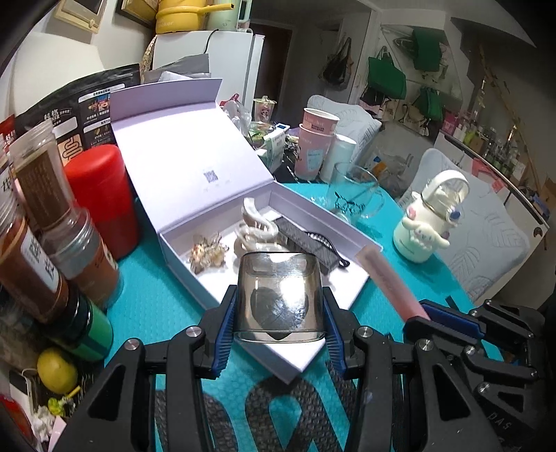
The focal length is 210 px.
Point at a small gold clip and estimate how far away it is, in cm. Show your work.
Position in the image: (208, 252)
Opposite edges: (188, 256), (229, 248)
Span in the image = √((229 − 188)² + (256 − 248)²) = 42 px
Actual span ≈ 5.4 cm
Depth = focal length × actual span ÷ span in the image = 210 × 5.4 ÷ 42 = 27.0 cm
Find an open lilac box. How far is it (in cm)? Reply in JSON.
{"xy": [351, 240], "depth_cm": 32.3}
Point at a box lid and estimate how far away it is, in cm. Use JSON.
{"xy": [184, 146], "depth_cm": 29.4}
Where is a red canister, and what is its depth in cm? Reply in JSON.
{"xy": [100, 198], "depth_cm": 19.2}
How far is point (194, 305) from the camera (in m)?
0.239
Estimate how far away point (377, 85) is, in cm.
139.4
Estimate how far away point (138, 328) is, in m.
0.197
